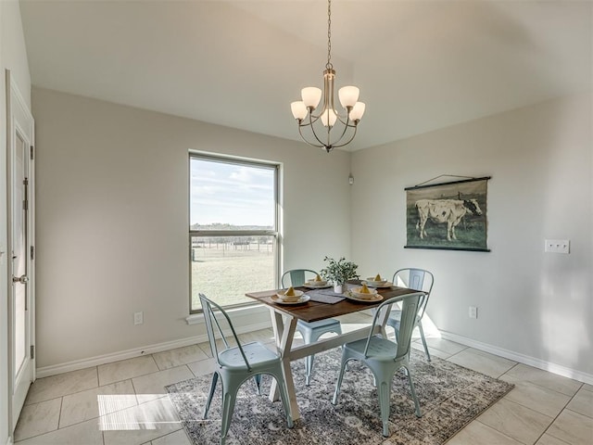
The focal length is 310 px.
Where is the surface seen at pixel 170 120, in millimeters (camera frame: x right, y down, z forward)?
(-1388, -1123, 3369)

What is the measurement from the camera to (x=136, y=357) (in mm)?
3131

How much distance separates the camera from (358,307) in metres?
2.24

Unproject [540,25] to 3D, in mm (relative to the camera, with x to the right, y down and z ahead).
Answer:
(1856, -1497, 2334)

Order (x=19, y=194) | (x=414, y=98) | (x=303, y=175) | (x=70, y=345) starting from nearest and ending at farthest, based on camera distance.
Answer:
1. (x=19, y=194)
2. (x=70, y=345)
3. (x=414, y=98)
4. (x=303, y=175)

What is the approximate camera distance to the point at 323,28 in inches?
111

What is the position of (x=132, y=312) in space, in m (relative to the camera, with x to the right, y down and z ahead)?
(-1.68, 0.92, 3.13)

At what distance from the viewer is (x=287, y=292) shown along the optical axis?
234 cm

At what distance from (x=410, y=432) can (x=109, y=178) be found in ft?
10.8

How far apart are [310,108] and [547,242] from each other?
8.42ft

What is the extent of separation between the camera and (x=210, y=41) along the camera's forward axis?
9.00 feet

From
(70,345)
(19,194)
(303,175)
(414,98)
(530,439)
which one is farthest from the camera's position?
(303,175)

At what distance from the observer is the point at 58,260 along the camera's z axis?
279cm

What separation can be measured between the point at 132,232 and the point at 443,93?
3.57 meters

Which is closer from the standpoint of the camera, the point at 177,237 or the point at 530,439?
the point at 530,439

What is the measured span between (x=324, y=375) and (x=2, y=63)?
3.17 m

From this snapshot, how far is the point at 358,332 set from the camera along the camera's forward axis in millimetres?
2557

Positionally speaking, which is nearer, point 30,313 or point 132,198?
point 30,313

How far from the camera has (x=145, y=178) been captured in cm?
321

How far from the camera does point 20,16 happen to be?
2250mm

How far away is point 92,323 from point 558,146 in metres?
4.68

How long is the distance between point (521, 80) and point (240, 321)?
3894 mm

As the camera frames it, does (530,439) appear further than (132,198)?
No
